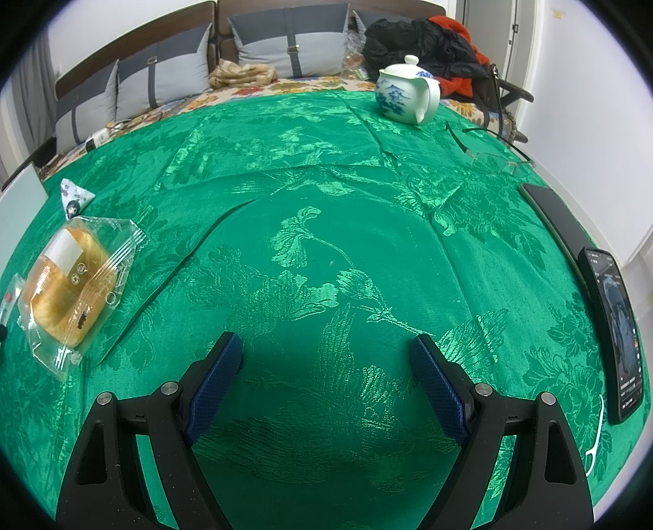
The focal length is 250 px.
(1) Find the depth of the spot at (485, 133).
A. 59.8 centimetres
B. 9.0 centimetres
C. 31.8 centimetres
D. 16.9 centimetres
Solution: C.
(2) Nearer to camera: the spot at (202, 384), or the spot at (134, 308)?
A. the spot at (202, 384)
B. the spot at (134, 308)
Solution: A.
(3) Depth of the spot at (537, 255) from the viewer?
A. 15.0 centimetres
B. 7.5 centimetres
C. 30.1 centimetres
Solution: A.
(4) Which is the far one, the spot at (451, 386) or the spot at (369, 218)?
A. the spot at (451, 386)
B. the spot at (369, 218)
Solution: B.
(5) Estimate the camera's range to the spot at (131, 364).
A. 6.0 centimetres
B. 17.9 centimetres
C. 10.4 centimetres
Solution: C.
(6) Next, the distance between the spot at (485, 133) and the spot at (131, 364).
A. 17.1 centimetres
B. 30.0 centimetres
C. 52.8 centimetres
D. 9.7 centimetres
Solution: C.
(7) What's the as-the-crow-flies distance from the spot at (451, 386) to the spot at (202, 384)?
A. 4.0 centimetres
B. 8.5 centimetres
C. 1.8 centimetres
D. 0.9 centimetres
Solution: B.
